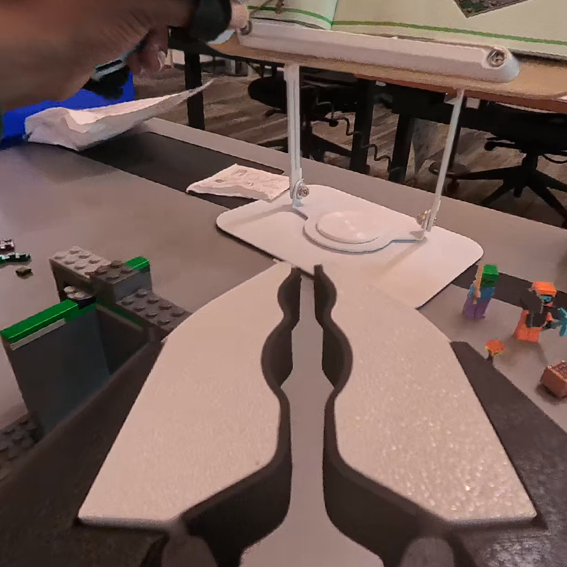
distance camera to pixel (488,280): 32.8 cm
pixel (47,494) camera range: 6.8 cm
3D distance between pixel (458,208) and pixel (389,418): 50.3 cm
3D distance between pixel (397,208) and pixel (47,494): 49.6 cm
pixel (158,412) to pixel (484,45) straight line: 32.5 cm
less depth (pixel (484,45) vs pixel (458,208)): pixel (484,45)
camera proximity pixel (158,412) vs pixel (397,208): pixel (158,412)
